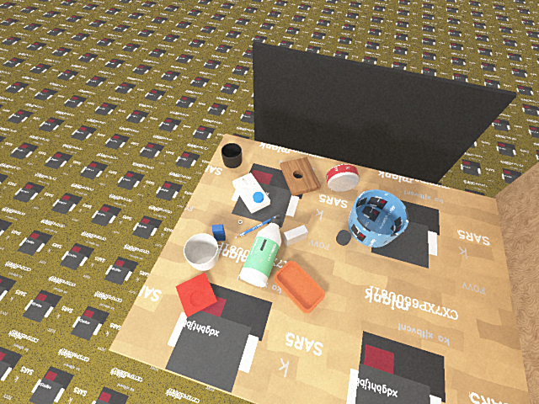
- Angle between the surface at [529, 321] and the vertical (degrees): 0
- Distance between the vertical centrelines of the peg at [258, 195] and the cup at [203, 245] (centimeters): 19.9
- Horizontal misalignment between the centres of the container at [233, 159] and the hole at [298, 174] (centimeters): 19.8
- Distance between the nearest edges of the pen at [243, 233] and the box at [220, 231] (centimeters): 2.4
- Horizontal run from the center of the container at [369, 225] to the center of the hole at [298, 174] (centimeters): 23.7
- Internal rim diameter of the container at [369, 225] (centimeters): 12.0
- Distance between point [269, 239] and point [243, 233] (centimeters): 9.1
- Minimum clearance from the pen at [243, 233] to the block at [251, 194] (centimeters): 3.9
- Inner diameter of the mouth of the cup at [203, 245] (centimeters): 7.3
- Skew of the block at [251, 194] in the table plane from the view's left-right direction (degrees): 59
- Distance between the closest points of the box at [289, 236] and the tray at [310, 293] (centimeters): 4.3
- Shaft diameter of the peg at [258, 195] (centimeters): 2.8
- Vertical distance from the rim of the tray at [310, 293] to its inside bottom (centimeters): 0.8
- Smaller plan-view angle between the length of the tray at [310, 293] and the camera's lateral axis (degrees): 47
